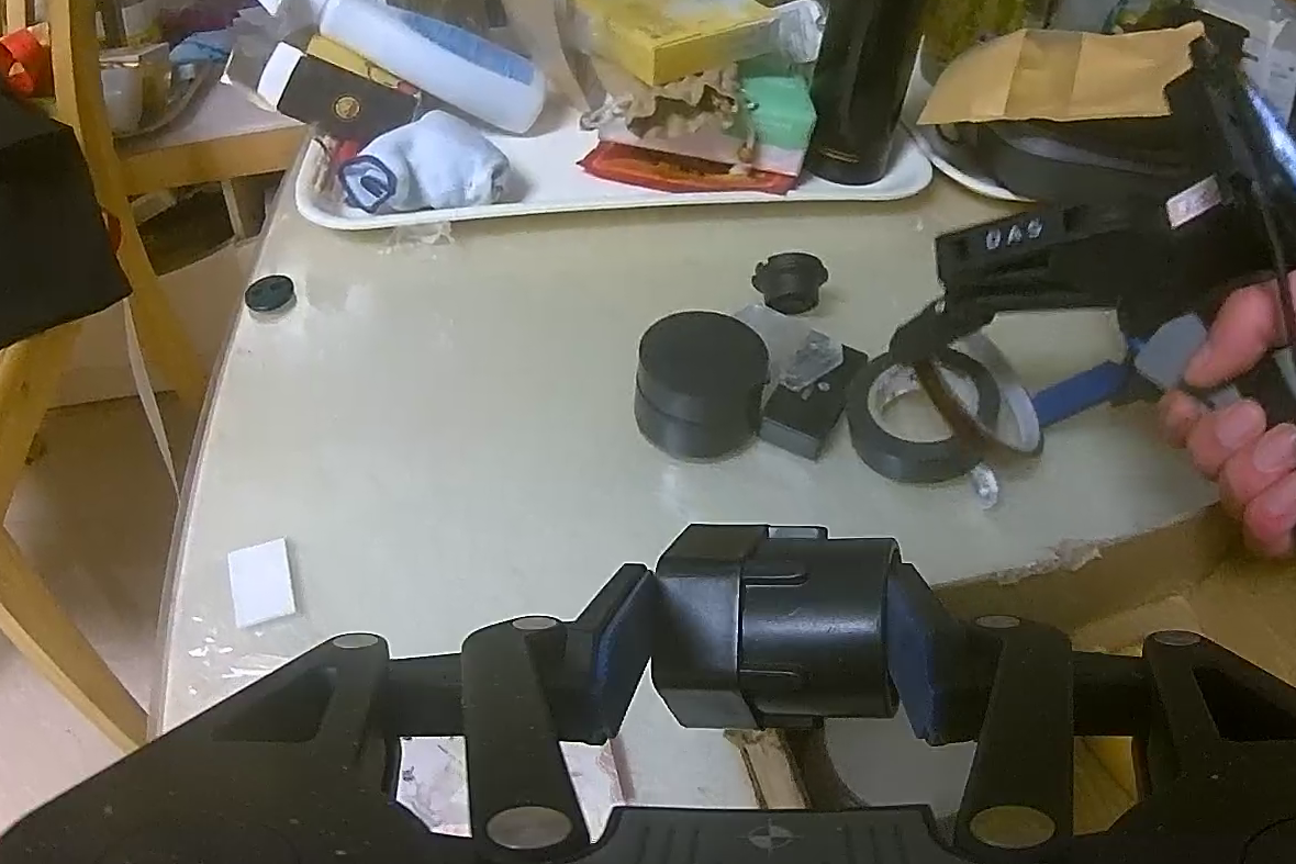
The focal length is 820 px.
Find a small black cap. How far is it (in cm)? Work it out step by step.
Location: (790, 278)
Endpoints: (752, 284), (825, 284)
Apparent span = 825 - 752 = 73 px
Real span: about 3.8 cm
Depth = focal length * real span / apparent span = 820 * 3.8 / 73 = 42.7 cm
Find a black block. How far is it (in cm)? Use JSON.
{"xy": [804, 384], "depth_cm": 38.2}
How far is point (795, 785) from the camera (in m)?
0.197
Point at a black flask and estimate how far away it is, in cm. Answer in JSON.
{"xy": [876, 7], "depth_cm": 46.4}
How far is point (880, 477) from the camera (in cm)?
37.7
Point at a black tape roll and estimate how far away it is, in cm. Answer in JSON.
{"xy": [911, 428], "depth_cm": 39.4}
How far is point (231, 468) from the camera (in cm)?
31.8
